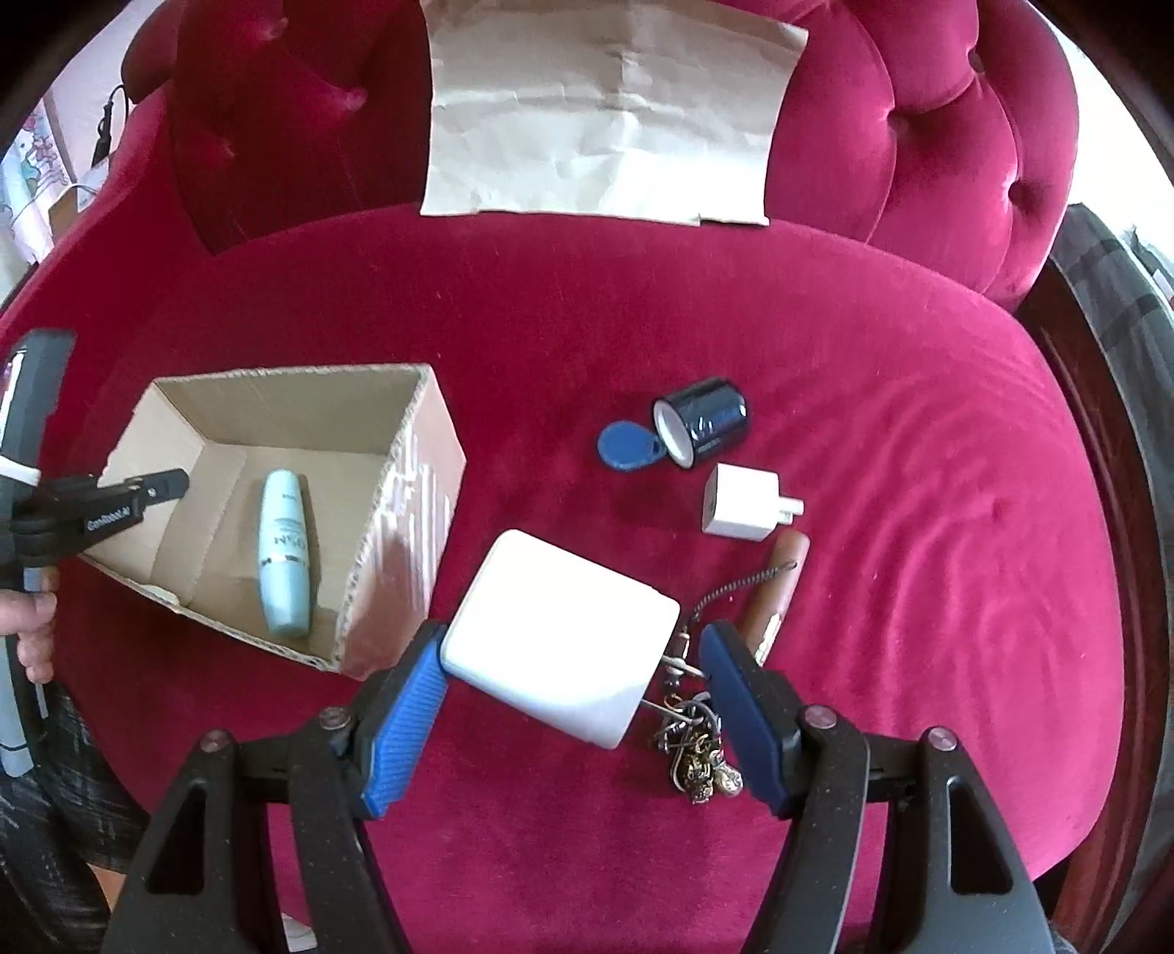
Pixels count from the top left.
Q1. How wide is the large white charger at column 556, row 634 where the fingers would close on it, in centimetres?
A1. roughly 5.0cm

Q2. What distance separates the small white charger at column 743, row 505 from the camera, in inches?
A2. The depth is 7.4in.

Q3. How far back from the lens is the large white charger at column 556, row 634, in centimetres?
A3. I'd say 10.4cm.

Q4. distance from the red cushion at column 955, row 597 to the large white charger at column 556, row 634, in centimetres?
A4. Around 24.4cm.

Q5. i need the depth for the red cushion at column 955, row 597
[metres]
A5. Its depth is about 0.194m.

